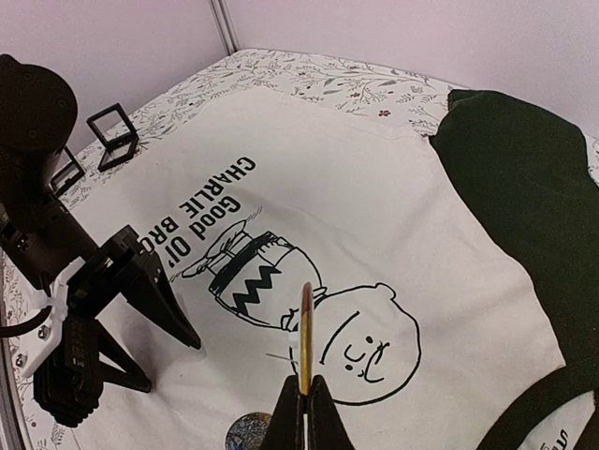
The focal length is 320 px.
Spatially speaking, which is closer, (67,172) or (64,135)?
(64,135)

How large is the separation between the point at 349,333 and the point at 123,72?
711mm

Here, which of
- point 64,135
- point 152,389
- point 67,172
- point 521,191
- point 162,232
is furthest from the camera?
point 67,172

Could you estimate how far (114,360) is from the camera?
0.683ft

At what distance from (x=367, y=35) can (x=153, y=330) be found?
0.537 m

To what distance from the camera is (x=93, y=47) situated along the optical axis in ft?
1.676

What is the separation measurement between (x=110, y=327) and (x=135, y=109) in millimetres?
583

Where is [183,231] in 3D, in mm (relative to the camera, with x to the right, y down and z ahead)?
(-123, 8, 321)

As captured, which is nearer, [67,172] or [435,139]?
[435,139]

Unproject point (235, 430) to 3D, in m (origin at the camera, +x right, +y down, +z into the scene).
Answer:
(-0.044, 0.140, 0.182)

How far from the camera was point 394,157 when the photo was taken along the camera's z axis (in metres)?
0.332

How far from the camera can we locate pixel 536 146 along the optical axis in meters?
0.290

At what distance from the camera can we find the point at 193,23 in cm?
65.0

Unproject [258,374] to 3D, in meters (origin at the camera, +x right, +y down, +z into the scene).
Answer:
(-0.030, 0.107, 0.208)

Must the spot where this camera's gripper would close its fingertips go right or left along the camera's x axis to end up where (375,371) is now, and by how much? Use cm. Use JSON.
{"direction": "right", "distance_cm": 4.9}

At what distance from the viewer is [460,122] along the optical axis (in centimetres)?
33.2

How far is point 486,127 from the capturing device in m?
0.319

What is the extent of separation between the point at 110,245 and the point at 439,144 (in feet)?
1.074

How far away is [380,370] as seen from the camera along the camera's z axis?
0.635 feet

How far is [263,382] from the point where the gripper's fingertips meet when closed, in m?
0.127

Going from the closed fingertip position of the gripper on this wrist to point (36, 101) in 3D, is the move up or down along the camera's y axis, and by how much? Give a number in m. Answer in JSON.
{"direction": "up", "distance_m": 0.114}

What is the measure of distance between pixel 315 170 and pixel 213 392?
0.239 meters

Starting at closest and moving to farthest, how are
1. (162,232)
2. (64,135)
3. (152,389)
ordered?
(64,135) → (152,389) → (162,232)

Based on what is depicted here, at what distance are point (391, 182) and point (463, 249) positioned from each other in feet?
0.335

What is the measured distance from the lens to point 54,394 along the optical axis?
93mm

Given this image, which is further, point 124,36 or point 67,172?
point 124,36

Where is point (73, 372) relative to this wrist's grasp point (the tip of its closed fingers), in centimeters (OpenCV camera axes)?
(-10.1, 1.2, 1.1)
